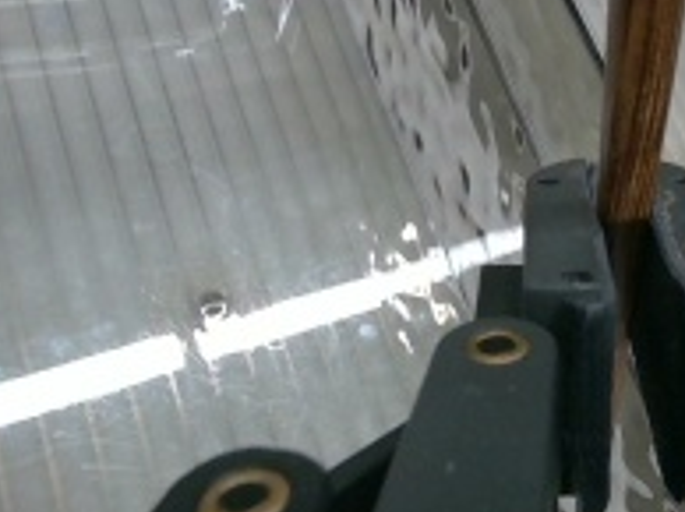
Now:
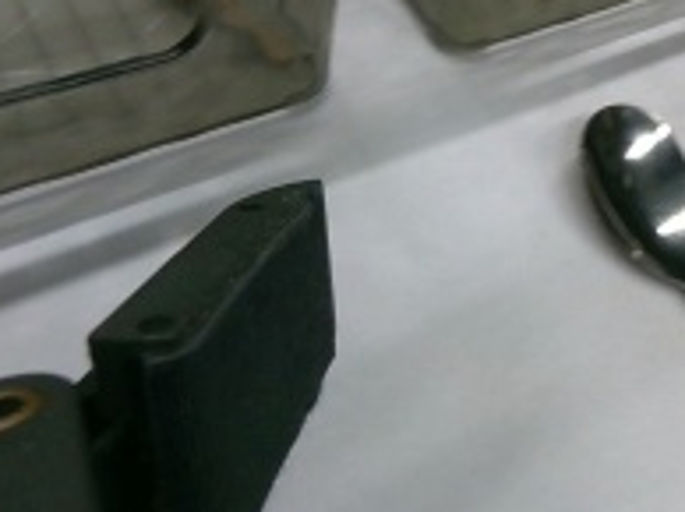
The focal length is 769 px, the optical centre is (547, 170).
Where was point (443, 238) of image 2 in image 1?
out of view
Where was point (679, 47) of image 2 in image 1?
out of view
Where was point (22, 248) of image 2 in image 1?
out of view
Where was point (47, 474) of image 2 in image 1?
on the gripper
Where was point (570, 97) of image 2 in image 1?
out of view
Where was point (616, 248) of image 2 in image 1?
out of view
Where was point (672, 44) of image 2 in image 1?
out of view
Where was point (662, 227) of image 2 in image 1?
out of view
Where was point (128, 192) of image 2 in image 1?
out of view
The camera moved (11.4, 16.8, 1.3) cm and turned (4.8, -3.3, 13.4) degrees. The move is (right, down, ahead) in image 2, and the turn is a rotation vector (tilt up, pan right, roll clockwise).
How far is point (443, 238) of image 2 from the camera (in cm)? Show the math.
Same point in image 1: out of view, so can't triangulate
Depth ~ 18.9 cm
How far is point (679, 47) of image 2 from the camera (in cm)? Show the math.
Same point in image 1: out of view, so can't triangulate
Depth ~ 25.7 cm
